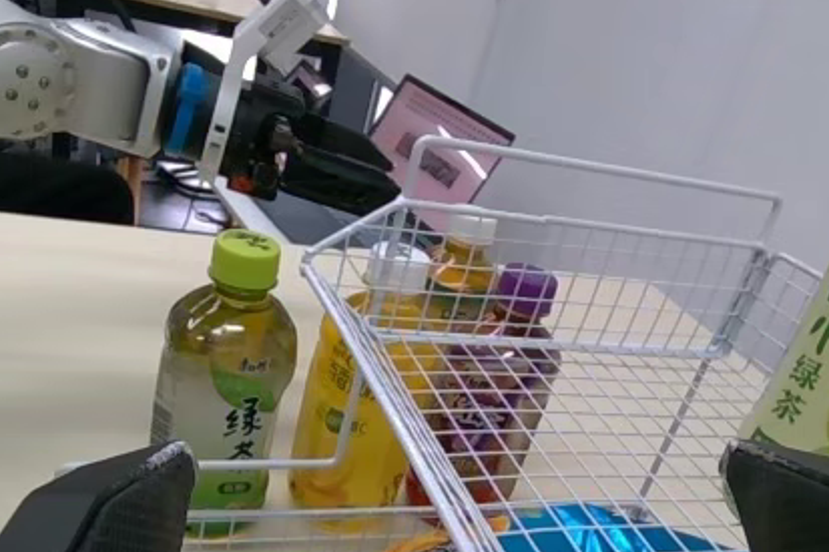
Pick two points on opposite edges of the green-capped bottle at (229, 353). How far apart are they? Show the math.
Real span ≈ 13.1 cm
Opposite edges: (204, 508), (249, 231)
Span in pixels = √((249 - 204)² + (508 - 231)²) = 281 px
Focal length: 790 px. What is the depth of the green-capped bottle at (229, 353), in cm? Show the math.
Depth = focal length × real span / span in pixels = 790 × 13.1 / 281 = 36.8 cm
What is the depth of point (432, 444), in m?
0.214
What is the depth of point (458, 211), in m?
0.284
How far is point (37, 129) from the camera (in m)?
0.387
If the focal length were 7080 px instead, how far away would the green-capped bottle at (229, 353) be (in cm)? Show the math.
Depth = focal length × real span / span in pixels = 7080 × 13.1 / 281 = 330.1 cm
